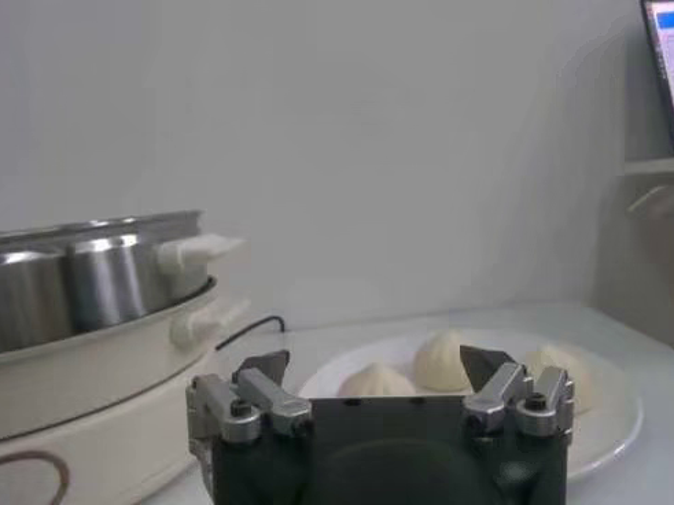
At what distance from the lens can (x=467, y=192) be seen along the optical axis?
762 mm

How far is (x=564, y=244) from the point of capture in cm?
78.4

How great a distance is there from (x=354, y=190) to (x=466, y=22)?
0.328m

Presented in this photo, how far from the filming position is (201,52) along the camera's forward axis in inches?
27.96

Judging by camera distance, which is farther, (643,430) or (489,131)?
(489,131)

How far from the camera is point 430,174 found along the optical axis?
755mm

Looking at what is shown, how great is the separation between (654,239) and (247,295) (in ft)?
2.420

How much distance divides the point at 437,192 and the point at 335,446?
2.179 feet

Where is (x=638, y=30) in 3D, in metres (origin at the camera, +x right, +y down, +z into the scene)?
(0.526, -0.386, 0.757)

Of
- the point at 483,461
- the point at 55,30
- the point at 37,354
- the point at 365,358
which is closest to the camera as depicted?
the point at 483,461

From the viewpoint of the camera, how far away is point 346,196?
74.9cm

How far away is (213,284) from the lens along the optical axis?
1.465ft

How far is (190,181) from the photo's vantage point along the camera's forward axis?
0.735 metres

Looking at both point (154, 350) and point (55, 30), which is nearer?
point (154, 350)

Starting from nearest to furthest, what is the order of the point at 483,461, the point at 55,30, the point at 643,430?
the point at 483,461, the point at 643,430, the point at 55,30

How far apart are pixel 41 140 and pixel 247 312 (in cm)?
40.9

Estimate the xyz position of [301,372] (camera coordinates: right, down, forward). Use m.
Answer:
(-0.045, 0.154, 0.581)

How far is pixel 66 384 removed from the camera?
1.063ft

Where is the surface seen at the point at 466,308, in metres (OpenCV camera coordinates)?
(0.226, 0.097, 0.776)

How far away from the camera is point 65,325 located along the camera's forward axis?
0.320 metres

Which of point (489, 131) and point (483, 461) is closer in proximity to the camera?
point (483, 461)

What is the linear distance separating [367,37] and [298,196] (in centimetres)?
27.6

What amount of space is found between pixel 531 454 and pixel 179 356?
1.047ft
